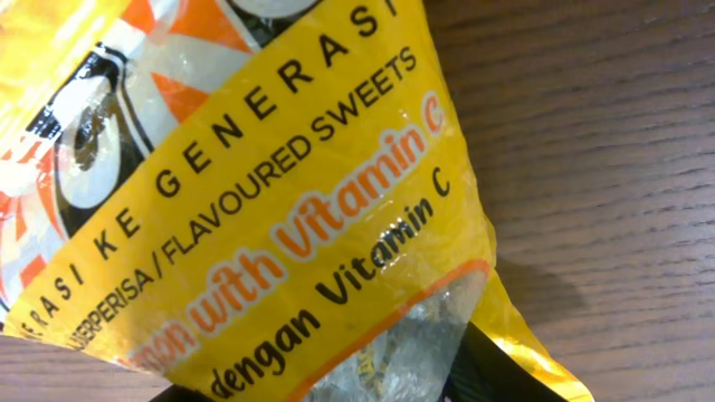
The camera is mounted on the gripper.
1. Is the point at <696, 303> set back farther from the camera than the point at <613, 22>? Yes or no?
yes
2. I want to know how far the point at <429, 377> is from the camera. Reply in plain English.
The camera is 6.2 cm from the point at <429, 377>.
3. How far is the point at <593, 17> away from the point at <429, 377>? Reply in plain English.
My estimate is 7.4 cm.
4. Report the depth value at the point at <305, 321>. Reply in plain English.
Looks like 5.6 cm.
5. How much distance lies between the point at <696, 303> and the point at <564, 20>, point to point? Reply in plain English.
About 8.8 cm, straight-line.
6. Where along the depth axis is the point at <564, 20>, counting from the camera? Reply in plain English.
7.0 cm from the camera.
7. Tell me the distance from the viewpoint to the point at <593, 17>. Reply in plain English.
It's roughly 6.9 cm from the lens.
